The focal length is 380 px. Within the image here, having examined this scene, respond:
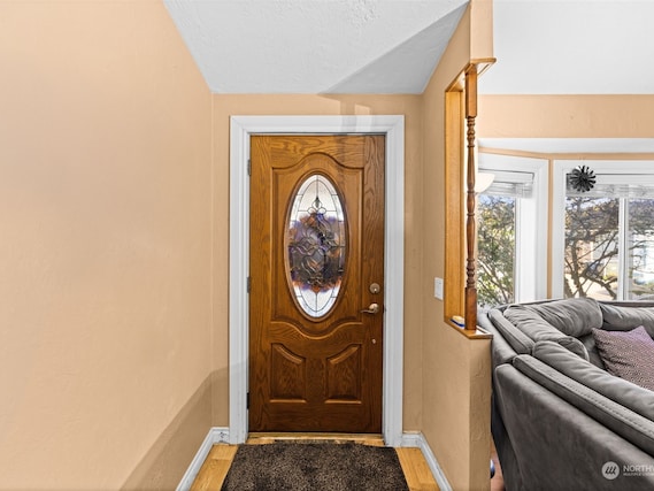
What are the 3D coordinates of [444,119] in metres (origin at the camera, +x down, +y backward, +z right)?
(-0.65, -1.93, 0.60)

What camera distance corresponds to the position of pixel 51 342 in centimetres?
95

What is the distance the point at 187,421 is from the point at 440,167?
6.15 ft

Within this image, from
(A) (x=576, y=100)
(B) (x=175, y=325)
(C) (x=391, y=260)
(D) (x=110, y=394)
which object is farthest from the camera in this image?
(A) (x=576, y=100)

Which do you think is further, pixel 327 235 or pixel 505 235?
pixel 505 235

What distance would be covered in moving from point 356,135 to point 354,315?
3.87ft

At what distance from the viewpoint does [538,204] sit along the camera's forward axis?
3.22m

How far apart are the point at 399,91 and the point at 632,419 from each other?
2.00 m

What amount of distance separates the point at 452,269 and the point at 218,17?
163 centimetres

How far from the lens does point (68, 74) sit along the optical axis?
99 centimetres

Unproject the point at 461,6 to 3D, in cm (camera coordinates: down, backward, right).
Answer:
(-102, -161, 57)

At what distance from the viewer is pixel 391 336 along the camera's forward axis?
2390 millimetres

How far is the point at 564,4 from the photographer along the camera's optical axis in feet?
6.04

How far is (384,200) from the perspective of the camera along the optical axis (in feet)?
8.04

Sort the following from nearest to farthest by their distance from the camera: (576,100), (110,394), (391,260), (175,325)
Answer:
(110,394)
(175,325)
(391,260)
(576,100)

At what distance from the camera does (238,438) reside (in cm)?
238

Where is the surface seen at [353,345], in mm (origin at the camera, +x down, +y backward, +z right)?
(658, -2475, 172)

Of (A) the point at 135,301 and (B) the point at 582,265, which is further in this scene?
(B) the point at 582,265

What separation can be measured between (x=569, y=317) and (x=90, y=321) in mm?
2445

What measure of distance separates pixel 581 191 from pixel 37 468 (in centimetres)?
388

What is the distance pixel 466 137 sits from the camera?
1.88 meters

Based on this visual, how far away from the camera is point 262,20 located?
173 cm

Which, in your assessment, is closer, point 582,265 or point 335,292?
point 335,292
